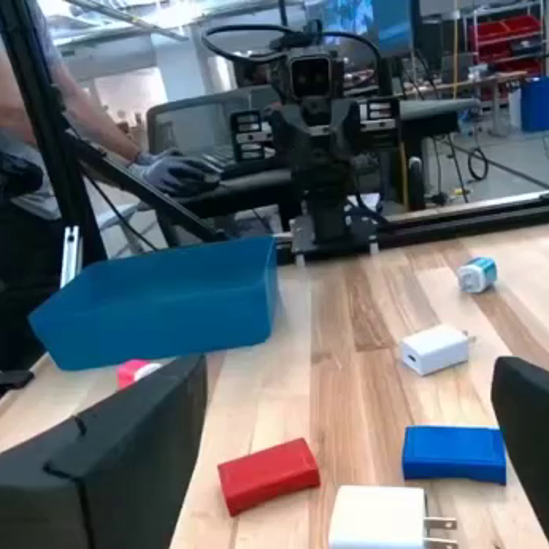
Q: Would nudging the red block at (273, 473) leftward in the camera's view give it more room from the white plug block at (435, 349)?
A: yes
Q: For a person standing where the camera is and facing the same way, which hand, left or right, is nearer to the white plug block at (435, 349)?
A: right
